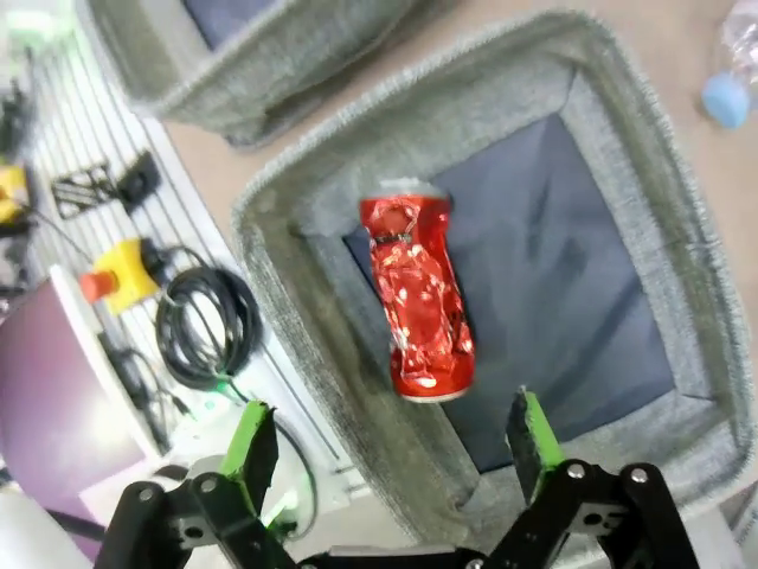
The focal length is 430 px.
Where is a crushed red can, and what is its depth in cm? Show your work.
Position in the image: (418, 296)
Edges: (380, 297), (457, 284)
Span in the image = √((457 − 380)² + (297 − 284)²) = 78 px
Physical span ≈ 4.5 cm
Distance = focal length × physical span ÷ span in the image = 430 × 4.5 ÷ 78 = 24.8 cm
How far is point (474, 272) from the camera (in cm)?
26.7
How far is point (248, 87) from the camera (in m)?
0.199
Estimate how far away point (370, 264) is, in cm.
27.9
